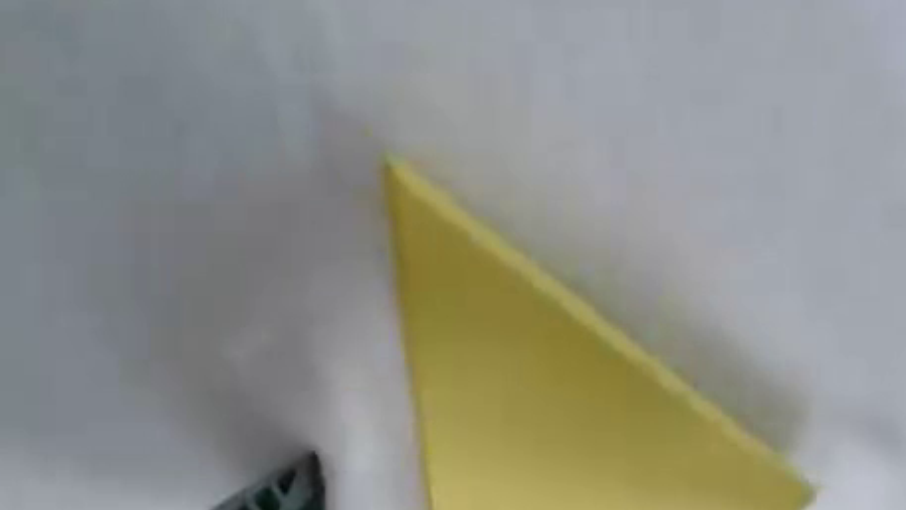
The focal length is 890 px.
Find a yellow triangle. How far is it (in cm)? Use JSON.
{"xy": [571, 469], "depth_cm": 12.0}
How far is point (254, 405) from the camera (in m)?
0.116
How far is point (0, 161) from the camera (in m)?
0.103
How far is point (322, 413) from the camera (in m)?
0.117
